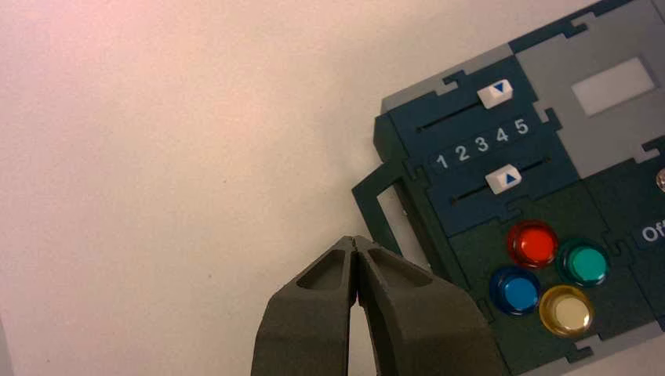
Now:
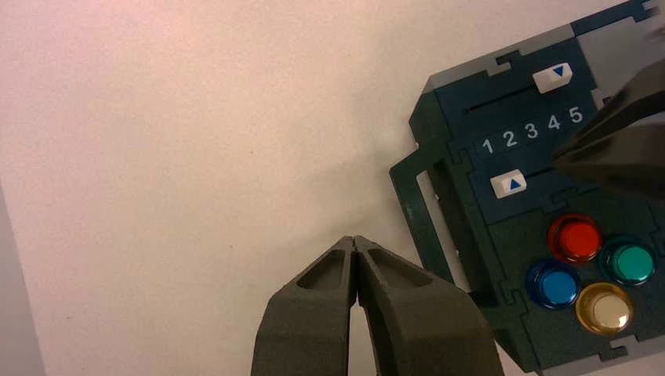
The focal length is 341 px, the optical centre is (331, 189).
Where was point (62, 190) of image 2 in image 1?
[39, 232]
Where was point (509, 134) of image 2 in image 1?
[461, 148]
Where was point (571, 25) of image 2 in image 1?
[509, 44]
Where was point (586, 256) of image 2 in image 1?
[544, 260]
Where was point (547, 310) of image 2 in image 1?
[512, 317]
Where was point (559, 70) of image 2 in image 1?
[500, 86]
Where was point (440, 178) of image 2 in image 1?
[404, 195]
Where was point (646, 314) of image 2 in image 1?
[606, 313]
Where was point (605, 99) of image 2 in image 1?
[547, 110]
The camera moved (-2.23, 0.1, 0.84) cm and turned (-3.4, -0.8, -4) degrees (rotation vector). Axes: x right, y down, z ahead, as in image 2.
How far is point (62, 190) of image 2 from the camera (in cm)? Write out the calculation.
In image 1: (39, 232)
Lens distortion: small
With the camera's turn undone = (39, 232) rotated by (3.4, 0.8, 4) degrees = (47, 191)
Disparity in x = 47 - 62 = -15 px
Pixels from centre = 47 - 331 = -284 px
Depth = (focal length * move right - pixels from centre * move ahead) / disparity = (341 * (-2.23) - (-284) * 0.84) / (-15) = (-760.43 - (-238.56)) / (-15) = -521.87 / (-15) = 34.8 cm
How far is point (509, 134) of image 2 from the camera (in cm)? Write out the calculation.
In image 1: (461, 148)
Lens distortion: small
With the camera's turn undone = (461, 148) rotated by (3.4, 0.8, 4) degrees = (471, 137)
Disparity in x = 471 - 509 = -38 px
Pixels from centre = 471 - 331 = 140 px
Depth = (focal length * move right - pixels from centre * move ahead) / disparity = (341 * (-2.23) - 140 * 0.84) / (-38) = (-760.43 - 117.6) / (-38) = -878.03 / (-38) = 23.1 cm
